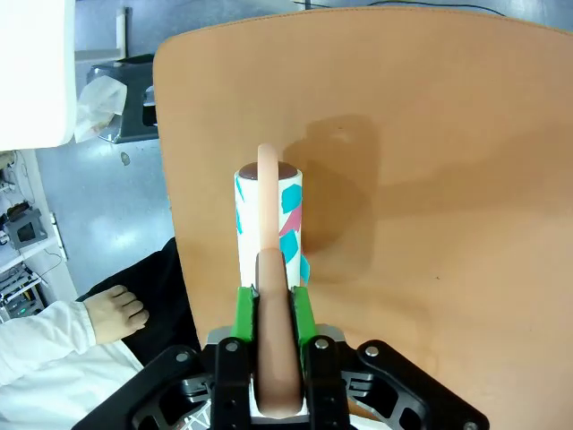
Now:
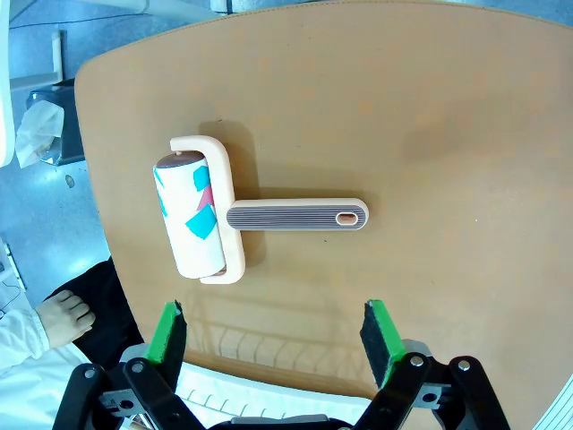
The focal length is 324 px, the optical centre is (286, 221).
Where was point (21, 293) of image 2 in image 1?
[62, 262]
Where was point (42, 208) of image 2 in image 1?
[93, 182]
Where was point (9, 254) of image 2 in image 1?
[54, 223]
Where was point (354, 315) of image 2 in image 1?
[443, 355]
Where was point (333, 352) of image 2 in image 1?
hidden
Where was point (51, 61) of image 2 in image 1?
[114, 37]
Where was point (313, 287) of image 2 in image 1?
[410, 322]
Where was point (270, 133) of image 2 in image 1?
[397, 154]
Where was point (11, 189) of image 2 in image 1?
[62, 160]
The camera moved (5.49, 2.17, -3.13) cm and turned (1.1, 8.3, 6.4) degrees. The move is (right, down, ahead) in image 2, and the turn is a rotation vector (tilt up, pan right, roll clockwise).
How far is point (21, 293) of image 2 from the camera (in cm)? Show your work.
In image 1: (62, 262)
Lens distortion: too large to triangulate
Depth by eye: about 228.8 cm
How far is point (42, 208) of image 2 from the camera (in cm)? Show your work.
In image 1: (93, 182)
Lens distortion: too large to triangulate
Depth by eye: about 168.2 cm
